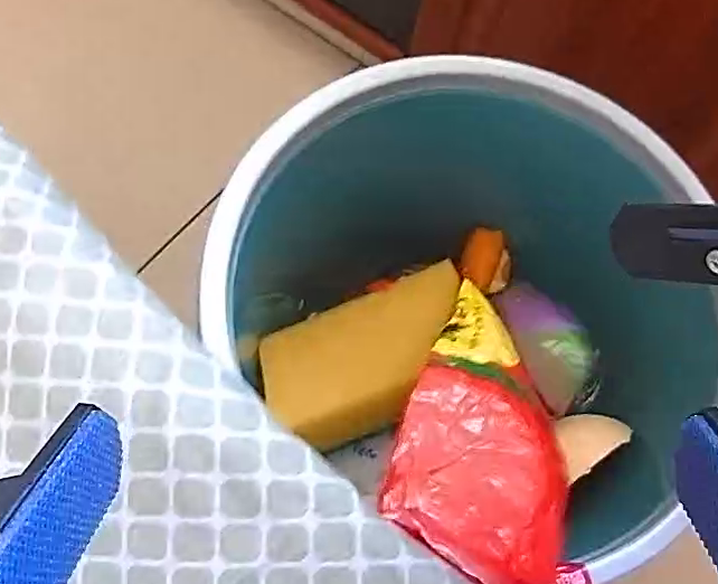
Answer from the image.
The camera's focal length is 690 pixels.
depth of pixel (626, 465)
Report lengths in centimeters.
31.1 centimeters

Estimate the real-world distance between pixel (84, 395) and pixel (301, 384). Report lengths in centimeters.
16.7 centimeters

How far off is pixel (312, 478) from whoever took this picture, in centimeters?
17.5 centimeters

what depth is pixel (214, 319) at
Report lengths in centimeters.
24.0 centimeters

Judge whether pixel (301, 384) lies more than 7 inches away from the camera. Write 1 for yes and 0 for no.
1

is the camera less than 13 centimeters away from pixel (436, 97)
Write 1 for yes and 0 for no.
0

